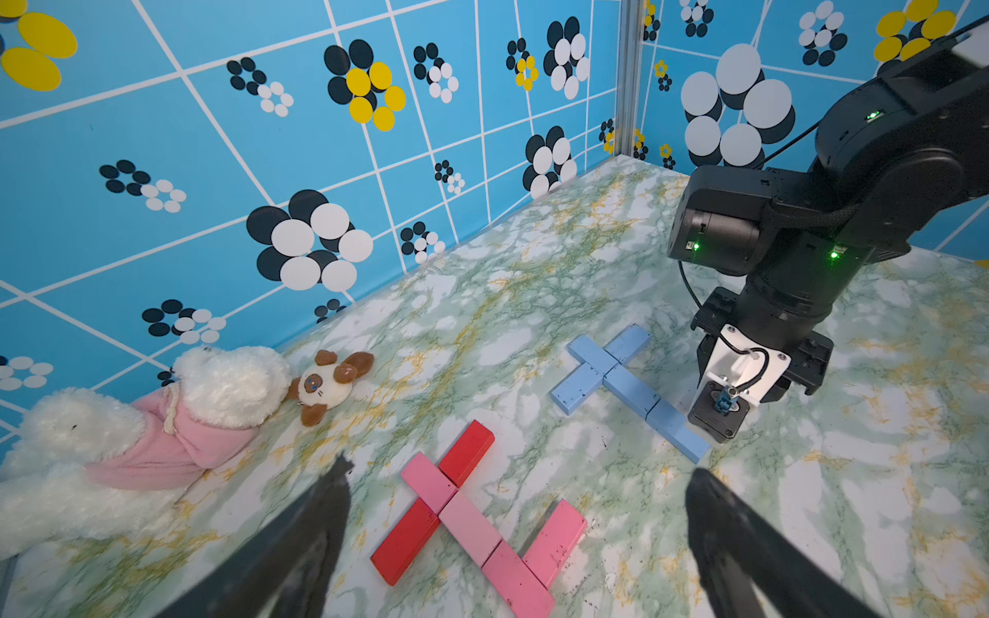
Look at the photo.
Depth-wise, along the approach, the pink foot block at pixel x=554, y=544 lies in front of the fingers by 4.7 inches.
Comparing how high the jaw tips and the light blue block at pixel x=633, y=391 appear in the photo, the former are lower.
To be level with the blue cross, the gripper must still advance 11.0 inches.
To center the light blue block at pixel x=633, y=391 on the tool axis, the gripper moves 5.6 inches to the right and 7.6 inches down.
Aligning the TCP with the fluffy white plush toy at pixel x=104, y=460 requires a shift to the left.
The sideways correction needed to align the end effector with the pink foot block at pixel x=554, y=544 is 1.5 inches to the right.
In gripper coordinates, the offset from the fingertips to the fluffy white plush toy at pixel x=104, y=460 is 14.2 inches to the left, 7.0 inches down and 5.9 inches forward.
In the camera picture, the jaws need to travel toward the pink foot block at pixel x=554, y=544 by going down.
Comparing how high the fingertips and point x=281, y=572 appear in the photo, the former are higher.
